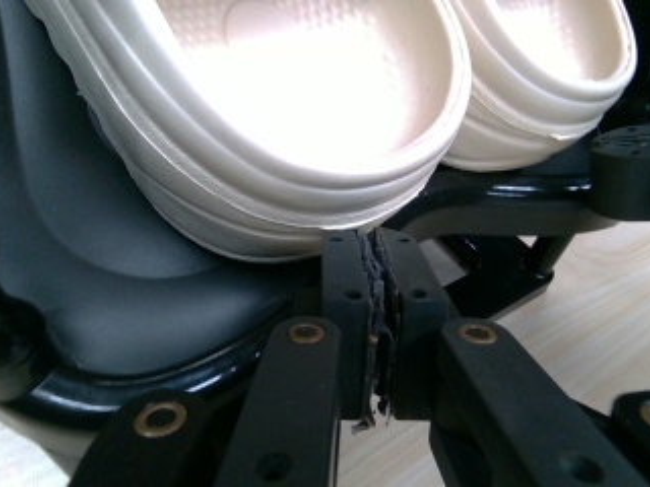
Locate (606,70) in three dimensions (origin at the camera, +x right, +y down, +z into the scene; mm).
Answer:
(95, -59, 148)

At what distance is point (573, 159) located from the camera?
17.5 cm

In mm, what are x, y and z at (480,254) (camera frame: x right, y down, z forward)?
(97, 7, 275)

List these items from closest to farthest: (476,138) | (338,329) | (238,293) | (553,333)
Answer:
(338,329)
(238,293)
(476,138)
(553,333)

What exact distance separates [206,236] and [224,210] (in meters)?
0.016

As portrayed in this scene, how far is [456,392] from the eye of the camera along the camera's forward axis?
0.216ft

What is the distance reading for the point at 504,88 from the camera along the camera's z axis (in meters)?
0.131

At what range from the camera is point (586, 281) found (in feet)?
0.941

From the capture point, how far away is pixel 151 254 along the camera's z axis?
0.391 feet

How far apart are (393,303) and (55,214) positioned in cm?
9.2

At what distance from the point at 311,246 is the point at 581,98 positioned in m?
0.103

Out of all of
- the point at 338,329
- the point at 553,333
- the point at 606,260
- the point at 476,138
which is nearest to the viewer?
the point at 338,329

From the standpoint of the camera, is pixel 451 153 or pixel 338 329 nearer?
pixel 338 329

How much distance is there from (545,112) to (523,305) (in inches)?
6.24

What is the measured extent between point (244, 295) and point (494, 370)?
57mm

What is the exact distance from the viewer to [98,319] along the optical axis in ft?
0.354

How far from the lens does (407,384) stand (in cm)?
7.6

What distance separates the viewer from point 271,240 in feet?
0.315

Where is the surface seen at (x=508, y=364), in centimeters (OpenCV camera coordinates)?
(2.7, 1.8, 6.4)

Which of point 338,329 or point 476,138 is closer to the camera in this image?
point 338,329

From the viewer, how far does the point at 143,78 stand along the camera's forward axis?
0.242ft

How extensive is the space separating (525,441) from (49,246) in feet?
0.376

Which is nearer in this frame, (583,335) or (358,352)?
(358,352)
